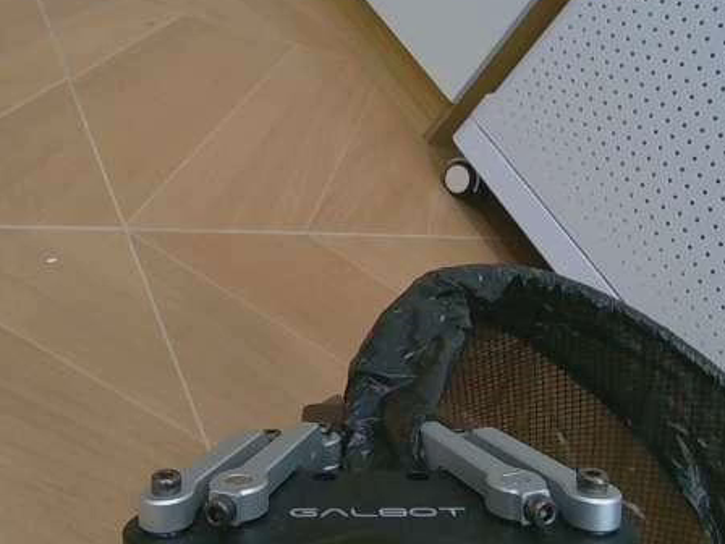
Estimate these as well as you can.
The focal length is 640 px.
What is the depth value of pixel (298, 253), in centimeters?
64.3
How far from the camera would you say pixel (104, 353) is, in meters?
0.442
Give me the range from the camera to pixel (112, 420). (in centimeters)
41.3
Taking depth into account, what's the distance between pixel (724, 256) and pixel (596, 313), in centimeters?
49.6
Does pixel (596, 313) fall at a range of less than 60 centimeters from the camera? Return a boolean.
True
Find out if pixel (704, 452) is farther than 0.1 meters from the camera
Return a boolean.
True
